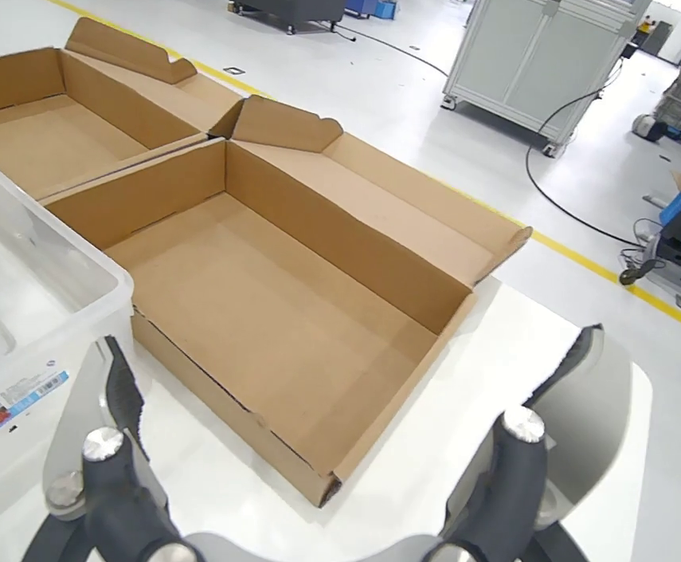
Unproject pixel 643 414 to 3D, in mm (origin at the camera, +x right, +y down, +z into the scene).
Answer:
(321, 140, 383)

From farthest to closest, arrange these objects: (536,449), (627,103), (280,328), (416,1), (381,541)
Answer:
(416,1) > (627,103) > (280,328) > (381,541) > (536,449)

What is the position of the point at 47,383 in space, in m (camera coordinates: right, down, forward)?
(-0.186, 0.064, 0.227)

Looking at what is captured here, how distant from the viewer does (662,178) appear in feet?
9.530

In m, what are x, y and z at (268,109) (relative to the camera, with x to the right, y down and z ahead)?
(-0.090, -0.211, 0.481)

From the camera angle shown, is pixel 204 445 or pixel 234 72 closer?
pixel 204 445

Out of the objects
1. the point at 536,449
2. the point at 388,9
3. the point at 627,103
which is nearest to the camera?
the point at 536,449

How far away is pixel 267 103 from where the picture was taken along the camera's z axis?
1.558 ft

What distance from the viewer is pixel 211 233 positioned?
42.7 centimetres

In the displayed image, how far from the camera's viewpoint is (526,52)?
8.377 feet

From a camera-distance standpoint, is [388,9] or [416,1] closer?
[388,9]

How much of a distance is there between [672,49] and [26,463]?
758.9 centimetres

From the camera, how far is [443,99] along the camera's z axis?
10.073 feet

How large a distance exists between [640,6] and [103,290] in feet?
10.059

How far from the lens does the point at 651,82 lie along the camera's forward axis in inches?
203.41

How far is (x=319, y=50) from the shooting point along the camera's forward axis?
10.856 feet

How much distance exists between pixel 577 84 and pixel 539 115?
0.873 ft

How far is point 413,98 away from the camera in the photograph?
2926 mm

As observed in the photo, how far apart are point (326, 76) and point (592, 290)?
225.7 centimetres

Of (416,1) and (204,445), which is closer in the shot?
(204,445)

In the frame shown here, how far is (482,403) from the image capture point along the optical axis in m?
0.354

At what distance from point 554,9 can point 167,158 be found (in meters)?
2.934

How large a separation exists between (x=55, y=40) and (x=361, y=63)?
86.21 inches
